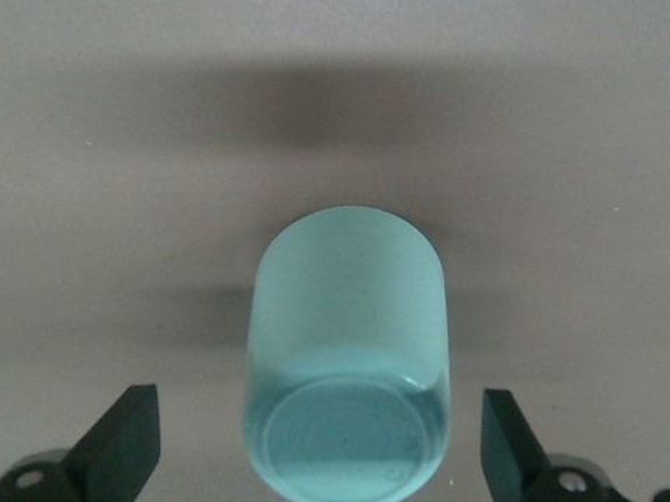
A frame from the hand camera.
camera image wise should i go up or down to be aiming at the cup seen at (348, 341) up
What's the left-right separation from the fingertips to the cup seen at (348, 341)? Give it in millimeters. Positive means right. +7
